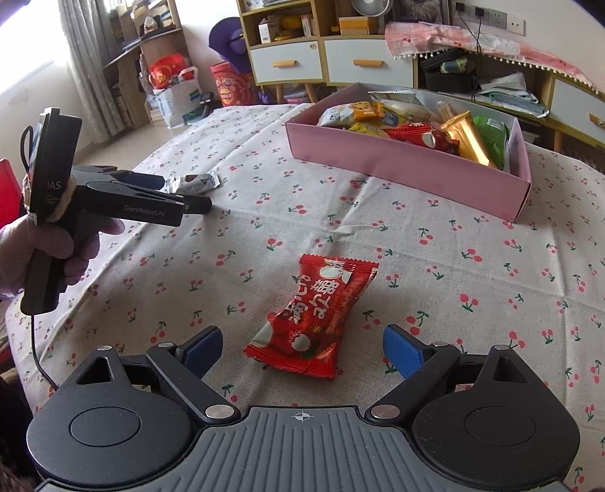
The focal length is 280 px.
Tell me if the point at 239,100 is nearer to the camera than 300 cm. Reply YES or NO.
YES.
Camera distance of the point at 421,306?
16.6 cm.
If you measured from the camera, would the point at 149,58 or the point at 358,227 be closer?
The point at 358,227.
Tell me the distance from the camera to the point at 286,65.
101.8 cm.
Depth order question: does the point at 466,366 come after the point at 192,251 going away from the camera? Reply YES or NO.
NO.
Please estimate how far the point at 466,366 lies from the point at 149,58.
215.5 cm.
